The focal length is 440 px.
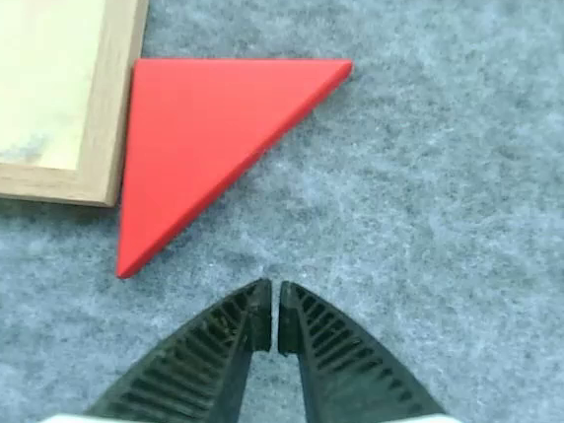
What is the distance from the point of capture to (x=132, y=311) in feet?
0.45

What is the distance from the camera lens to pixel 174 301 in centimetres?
13.8

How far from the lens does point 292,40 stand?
149 millimetres

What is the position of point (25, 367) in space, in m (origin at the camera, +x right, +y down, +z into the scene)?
(-0.076, 0.046, 0.136)

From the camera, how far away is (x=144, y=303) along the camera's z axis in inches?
5.42

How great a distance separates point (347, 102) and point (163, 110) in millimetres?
58

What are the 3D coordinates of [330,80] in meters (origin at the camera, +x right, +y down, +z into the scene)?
(0.015, -0.040, 0.136)

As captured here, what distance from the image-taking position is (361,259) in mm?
138

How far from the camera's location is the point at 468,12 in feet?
0.48

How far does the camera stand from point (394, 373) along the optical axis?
8.9 cm

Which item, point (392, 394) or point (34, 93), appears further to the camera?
point (34, 93)

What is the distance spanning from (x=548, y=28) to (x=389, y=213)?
84 mm

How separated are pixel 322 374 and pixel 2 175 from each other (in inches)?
4.38

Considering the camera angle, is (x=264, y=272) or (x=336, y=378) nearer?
(x=336, y=378)

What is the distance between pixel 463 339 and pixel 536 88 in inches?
3.34

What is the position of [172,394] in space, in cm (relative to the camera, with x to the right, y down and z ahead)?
(-2.1, 3.5, 8.5)

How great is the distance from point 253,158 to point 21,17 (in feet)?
0.31

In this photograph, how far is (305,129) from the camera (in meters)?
0.14

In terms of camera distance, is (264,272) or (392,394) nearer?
(392,394)

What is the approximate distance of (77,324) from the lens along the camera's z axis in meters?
0.14
